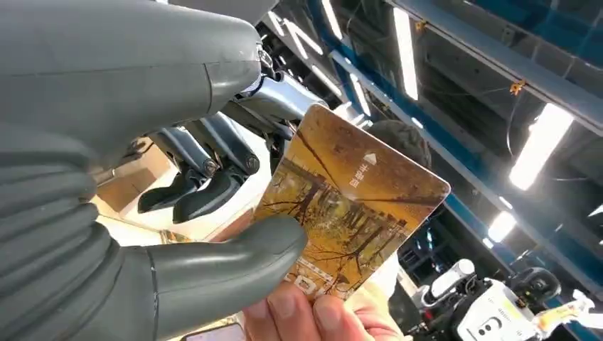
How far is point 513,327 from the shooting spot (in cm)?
146.4

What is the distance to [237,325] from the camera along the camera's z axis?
20.52 inches

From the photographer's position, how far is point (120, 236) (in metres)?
0.446

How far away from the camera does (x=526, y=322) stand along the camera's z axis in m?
1.459

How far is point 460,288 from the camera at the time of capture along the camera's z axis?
5.434 ft

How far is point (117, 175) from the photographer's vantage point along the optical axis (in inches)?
19.66

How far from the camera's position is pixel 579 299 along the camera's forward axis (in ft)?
4.794
